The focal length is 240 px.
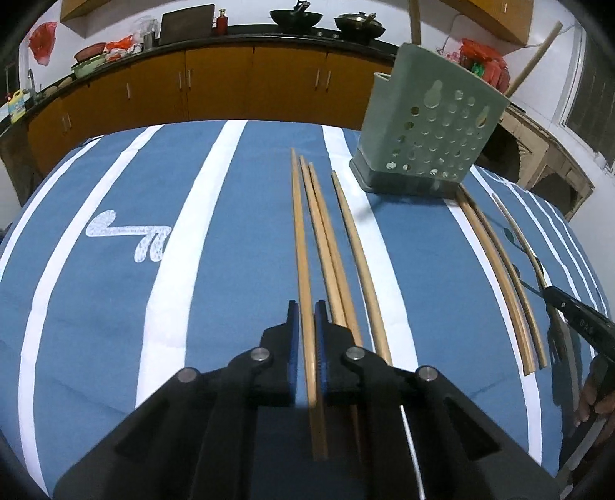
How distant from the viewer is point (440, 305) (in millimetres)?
147

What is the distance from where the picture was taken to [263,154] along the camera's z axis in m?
0.236

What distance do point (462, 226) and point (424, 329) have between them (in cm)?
14.1

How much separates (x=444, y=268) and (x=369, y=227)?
7.3 centimetres

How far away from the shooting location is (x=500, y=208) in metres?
0.265

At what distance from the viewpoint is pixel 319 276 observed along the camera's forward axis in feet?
0.494

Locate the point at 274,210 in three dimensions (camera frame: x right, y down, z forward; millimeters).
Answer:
(-26, -31, 183)

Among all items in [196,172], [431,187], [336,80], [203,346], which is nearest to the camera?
[203,346]

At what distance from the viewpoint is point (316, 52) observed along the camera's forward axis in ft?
2.954

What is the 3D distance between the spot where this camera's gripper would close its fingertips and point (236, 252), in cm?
6.2

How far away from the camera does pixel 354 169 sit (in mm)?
234

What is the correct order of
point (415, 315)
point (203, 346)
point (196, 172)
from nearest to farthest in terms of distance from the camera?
point (203, 346), point (415, 315), point (196, 172)

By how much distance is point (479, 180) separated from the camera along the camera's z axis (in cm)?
30.7

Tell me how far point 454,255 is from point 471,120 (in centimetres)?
13.0

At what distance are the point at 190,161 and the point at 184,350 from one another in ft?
0.625

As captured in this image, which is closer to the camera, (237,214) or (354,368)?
(354,368)

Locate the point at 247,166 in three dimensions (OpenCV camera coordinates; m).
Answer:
(-0.059, -0.083, 0.217)

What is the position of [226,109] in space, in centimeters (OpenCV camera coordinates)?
(-46.5, -81.7, 113.0)

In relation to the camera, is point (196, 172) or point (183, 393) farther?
point (196, 172)

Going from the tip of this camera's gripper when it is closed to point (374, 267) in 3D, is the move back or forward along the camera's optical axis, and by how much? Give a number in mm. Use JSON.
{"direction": "forward", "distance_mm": 31}

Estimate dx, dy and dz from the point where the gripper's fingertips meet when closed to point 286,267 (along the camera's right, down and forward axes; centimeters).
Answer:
(-1.3, -2.4, 2.1)

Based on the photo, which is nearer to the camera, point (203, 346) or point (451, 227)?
point (203, 346)

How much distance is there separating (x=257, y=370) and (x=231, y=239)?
0.107m

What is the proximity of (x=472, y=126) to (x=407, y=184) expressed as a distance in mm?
95

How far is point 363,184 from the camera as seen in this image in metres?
0.219

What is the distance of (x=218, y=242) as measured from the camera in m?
0.156

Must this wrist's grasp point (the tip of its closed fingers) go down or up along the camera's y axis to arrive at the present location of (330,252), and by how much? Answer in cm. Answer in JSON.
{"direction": "up", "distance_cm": 3.3}
